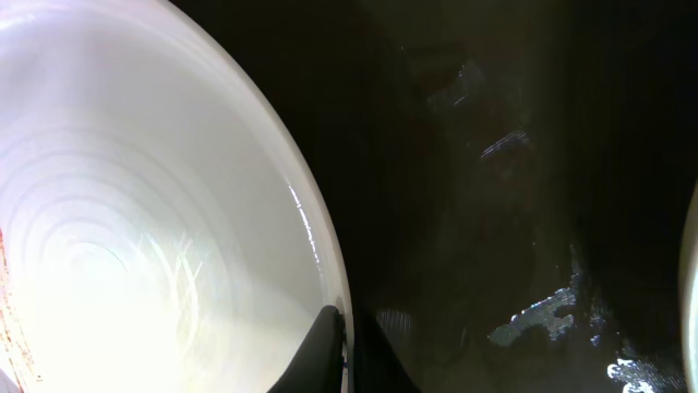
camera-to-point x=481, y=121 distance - 0.087 m
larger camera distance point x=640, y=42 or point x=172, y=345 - point x=172, y=345
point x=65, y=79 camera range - 0.111 m
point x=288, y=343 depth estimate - 0.112 m
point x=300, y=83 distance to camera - 0.095 m
